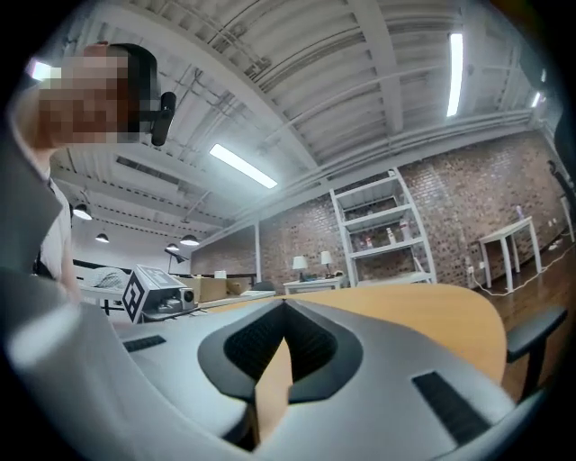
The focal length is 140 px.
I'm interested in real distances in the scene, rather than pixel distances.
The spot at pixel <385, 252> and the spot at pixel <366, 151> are 169 centimeters apart.
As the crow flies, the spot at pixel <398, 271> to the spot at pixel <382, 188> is 121 centimeters.
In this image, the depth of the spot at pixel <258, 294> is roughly 91 centimeters.
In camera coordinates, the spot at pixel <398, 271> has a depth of 158 centimeters.
